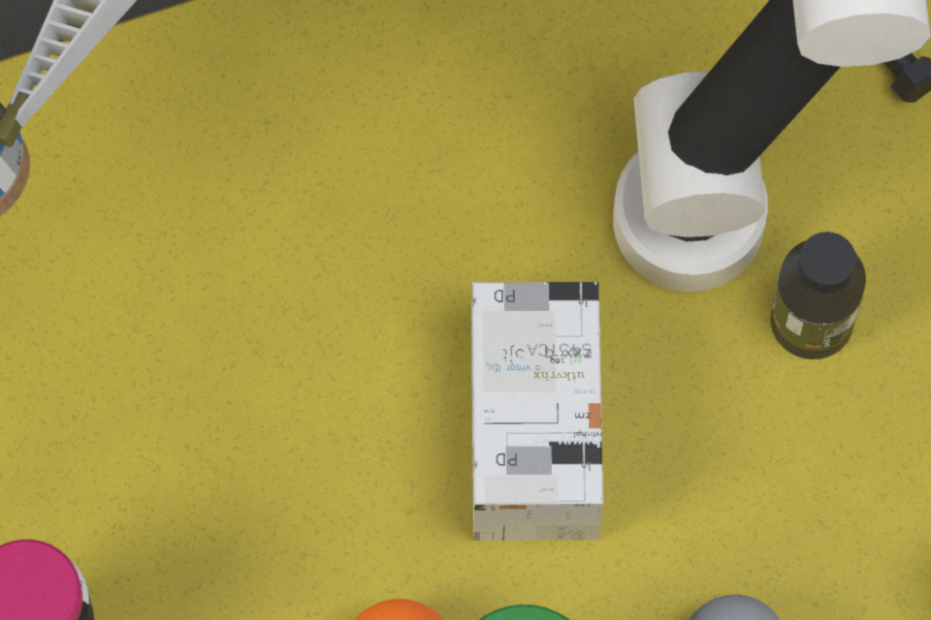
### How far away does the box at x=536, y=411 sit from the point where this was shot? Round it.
2.2 m

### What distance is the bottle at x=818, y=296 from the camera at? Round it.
2.2 m

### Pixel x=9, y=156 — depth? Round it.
2.1 m

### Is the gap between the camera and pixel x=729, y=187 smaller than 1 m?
no

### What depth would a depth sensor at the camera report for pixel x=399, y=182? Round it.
2.3 m

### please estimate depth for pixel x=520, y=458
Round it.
2.2 m

